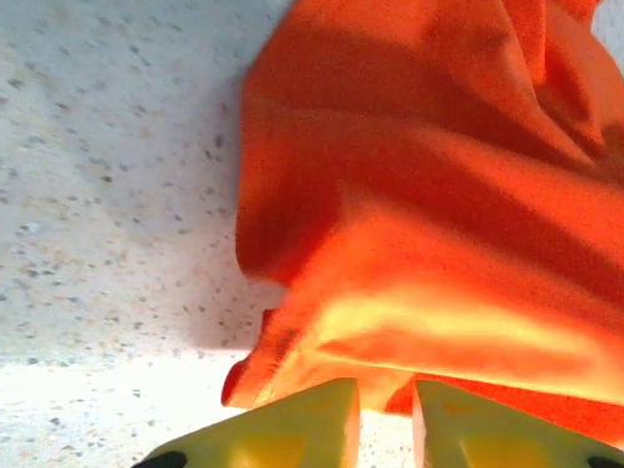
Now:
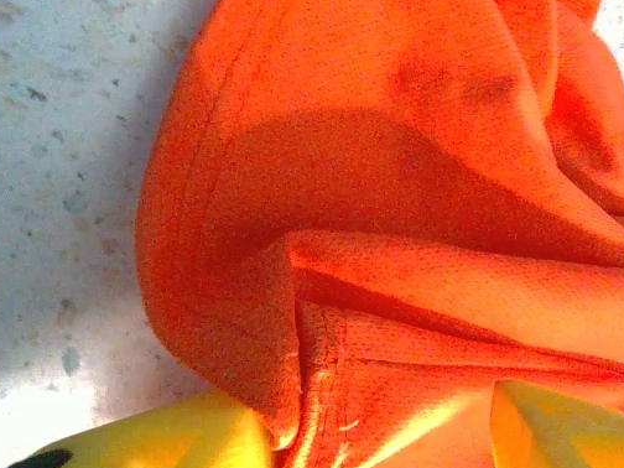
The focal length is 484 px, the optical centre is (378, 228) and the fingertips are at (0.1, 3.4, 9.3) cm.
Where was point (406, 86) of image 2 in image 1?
[431, 35]
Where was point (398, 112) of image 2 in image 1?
[423, 50]
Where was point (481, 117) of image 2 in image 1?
[479, 58]
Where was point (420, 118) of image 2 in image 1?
[437, 56]
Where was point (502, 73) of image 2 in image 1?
[496, 32]
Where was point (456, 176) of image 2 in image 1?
[461, 96]
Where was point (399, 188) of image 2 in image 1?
[418, 98]
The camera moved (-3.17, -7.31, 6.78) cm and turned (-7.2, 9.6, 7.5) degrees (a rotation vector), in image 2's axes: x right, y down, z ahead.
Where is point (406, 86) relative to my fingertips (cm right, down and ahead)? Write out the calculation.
Same point in image 1: (431, 35)
Lens distortion: small
Corrected for the turn = (431, 35) rotated by (7.2, -9.6, -7.5) degrees = (319, -40)
Disparity in y = -40 - 86 = -126 px
Pixels from centre = -40 - 228 = -268 px
Depth = (focal length * move down - pixels from centre * move ahead) / disparity = (484 * (-7.31) - (-268) * 6.78) / (-126) = (-3538.04 - (-1817.04)) / (-126) = -1721 / (-126) = 13.7 cm
Right of the camera = (x - centre x) * depth / focal length = (406 - 378) * 13.7 / 484 = 0.8 cm
Down from the camera = (y - centre y) * depth / focal length = (86 - 228) * 13.7 / 484 = -4.0 cm
Offset = (right, down, depth) - fingertips = (0.8, -4.0, 13.7) - (0.1, 3.4, 9.3) = (0.7, -7.4, 4.4) cm
Between the fingers? no
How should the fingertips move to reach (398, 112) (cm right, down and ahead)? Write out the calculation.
Same point in image 1: (423, 50)
Lens distortion: small
Corrected for the turn = (423, 50) rotated by (7.2, -9.6, -7.5) degrees = (313, -23)
Disparity in y = -23 - 112 = -135 px
Pixels from centre = -23 - 228 = -251 px
Depth = (focal length * move down - pixels from centre * move ahead) / disparity = (484 * (-7.31) - (-251) * 6.78) / (-135) = (-3538.04 - (-1701.78)) / (-135) = -1836.26 / (-135) = 13.6 cm
Right of the camera = (x - centre x) * depth / focal length = (398 - 378) * 13.6 / 484 = 0.6 cm
Down from the camera = (y - centre y) * depth / focal length = (112 - 228) * 13.6 / 484 = -3.3 cm
Offset = (right, down, depth) - fingertips = (0.6, -3.3, 13.6) - (0.1, 3.4, 9.3) = (0.5, -6.7, 4.3) cm
Between the fingers? no
